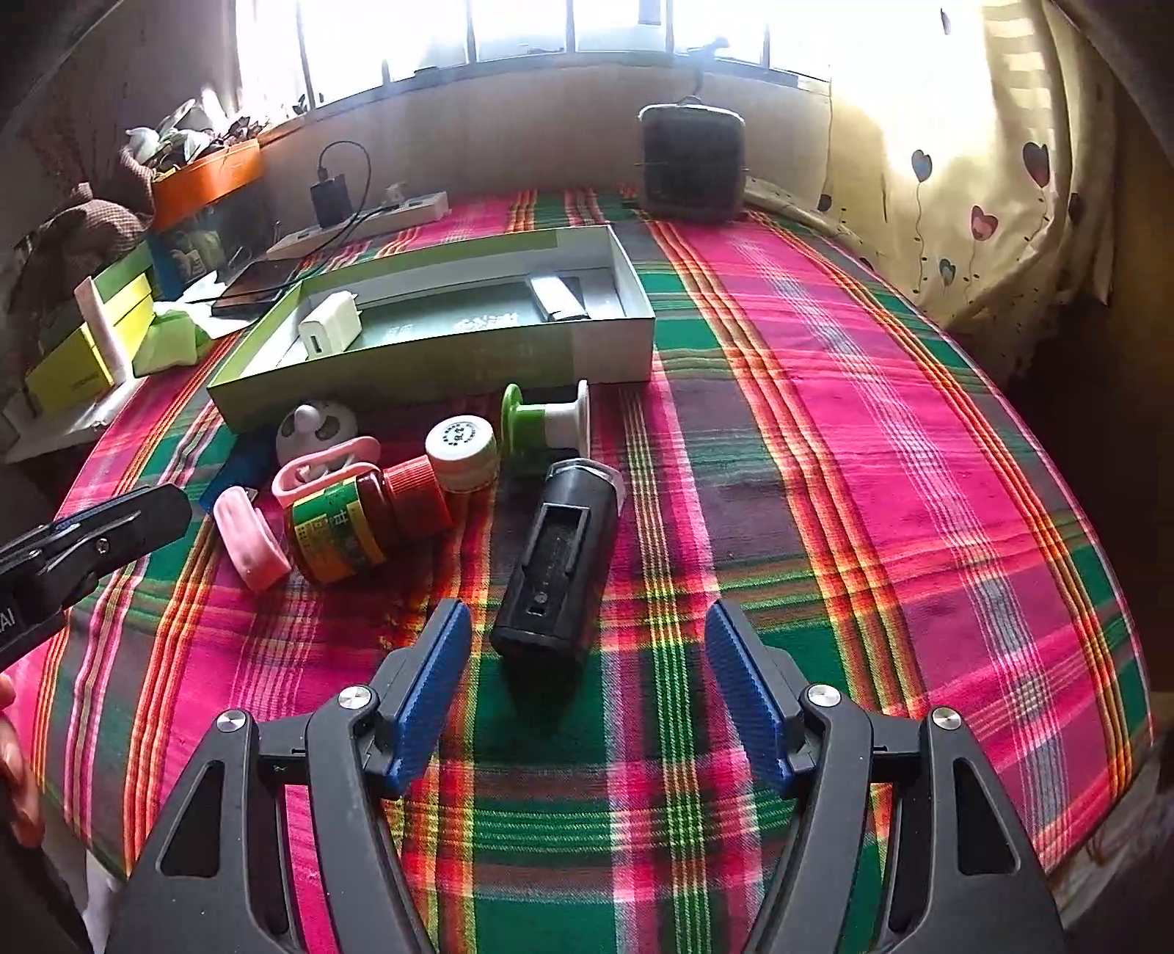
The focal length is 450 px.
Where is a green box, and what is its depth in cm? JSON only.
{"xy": [439, 360], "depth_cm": 19.0}
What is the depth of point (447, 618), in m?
0.102
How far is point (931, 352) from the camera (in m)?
0.238
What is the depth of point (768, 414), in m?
0.194
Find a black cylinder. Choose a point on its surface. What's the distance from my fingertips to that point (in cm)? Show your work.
Where the fingertips would meet: at (587, 617), depth ~ 12.9 cm
Black cylinder: at (557, 565), depth ~ 12.5 cm
Forward = object depth - fingertip depth = 12.5 - 12.9 = -0.4 cm
Right of the fingertips ~ -0.9 cm
Down from the fingertips ~ -1.6 cm
Total distance = sqrt(forward**2 + right**2 + down**2) = sqrt((-0.4)**2 + (-0.9)**2 + (-1.6)**2) = 1.9 cm
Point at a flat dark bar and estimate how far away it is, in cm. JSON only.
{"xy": [560, 296], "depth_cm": 25.0}
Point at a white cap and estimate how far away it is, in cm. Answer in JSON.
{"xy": [461, 448], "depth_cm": 16.0}
